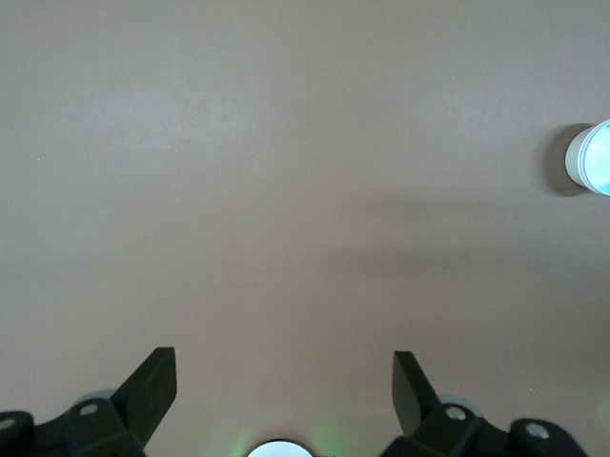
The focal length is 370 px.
So how far is the surface at (143, 373) from the surface at (132, 213)? Measure in centimetres.
53.6

Find the distance between the surface at (305, 68) and the camera. Measure in centimetres.
57.1

Distance of the surface at (527, 72) from the lens? Measure in centimetres.
58.0

